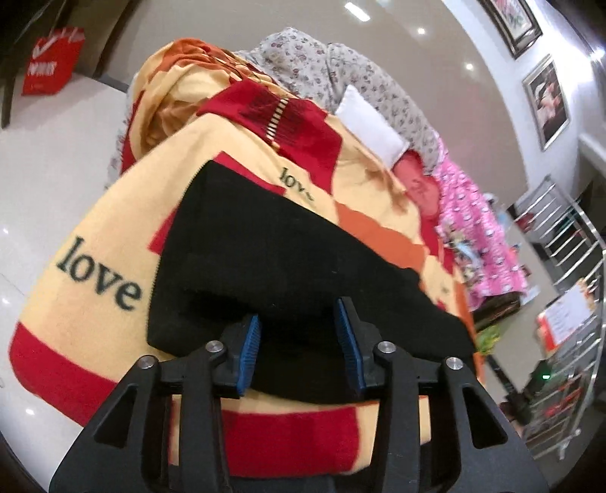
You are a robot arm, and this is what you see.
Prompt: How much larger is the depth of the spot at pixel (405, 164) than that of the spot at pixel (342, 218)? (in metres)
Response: 0.711

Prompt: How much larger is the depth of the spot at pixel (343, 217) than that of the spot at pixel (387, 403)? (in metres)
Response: 0.283

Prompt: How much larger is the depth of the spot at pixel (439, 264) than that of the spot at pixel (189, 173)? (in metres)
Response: 0.340

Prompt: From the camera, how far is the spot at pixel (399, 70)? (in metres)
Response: 1.018

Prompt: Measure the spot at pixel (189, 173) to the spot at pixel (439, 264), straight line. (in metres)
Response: 0.575

